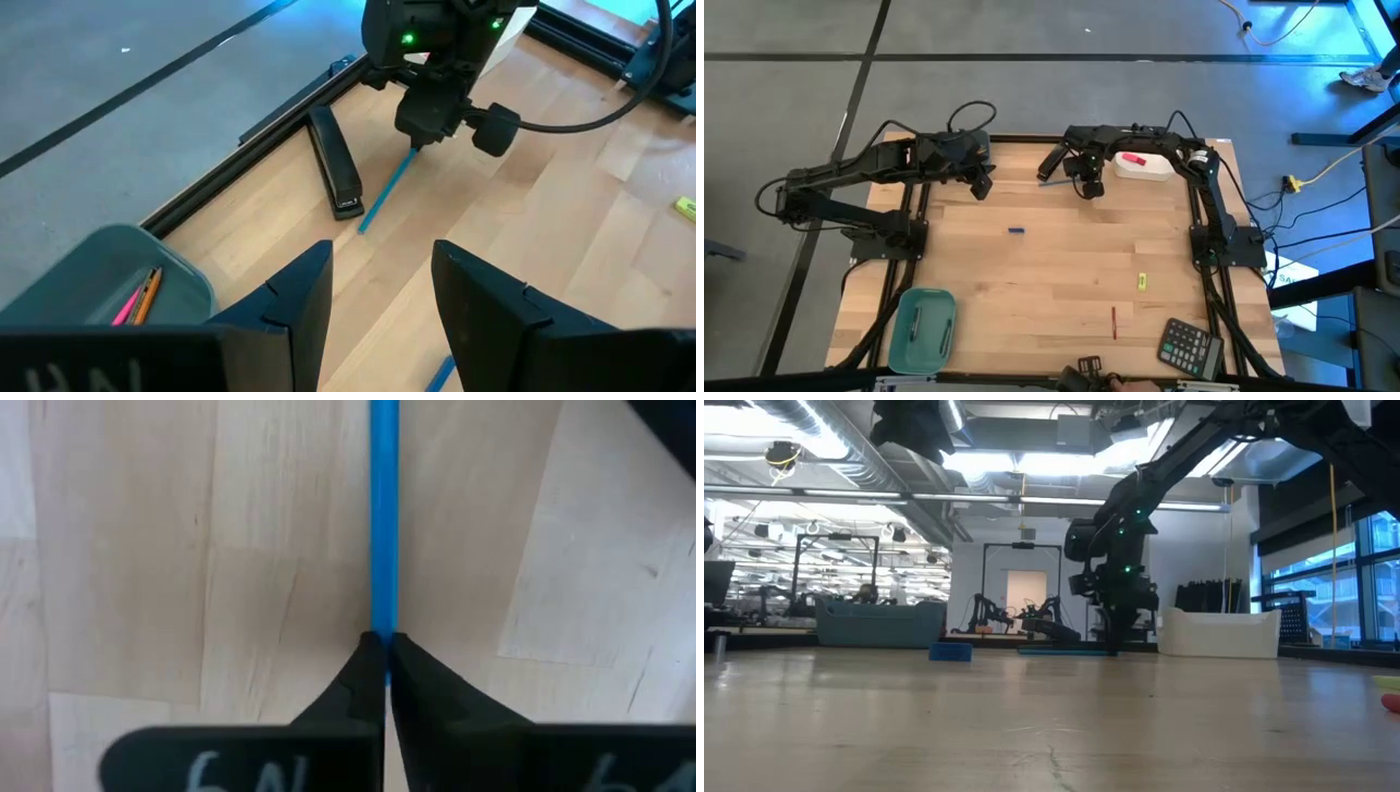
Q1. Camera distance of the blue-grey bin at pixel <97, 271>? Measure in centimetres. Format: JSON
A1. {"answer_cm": 33.8}

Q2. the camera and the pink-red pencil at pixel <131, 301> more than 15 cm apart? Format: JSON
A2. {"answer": true}

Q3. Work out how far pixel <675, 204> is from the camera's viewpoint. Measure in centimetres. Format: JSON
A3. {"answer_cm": 46.2}

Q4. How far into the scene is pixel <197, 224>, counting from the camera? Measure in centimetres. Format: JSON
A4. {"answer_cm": 41.2}

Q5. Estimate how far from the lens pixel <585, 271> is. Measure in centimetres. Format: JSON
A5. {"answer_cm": 40.9}

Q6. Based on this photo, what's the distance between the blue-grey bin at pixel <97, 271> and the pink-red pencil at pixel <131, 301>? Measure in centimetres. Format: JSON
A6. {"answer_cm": 4.6}

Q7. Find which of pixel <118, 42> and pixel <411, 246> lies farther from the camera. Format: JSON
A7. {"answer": "pixel <118, 42>"}

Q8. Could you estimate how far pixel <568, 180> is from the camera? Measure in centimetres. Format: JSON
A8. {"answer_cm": 47.2}

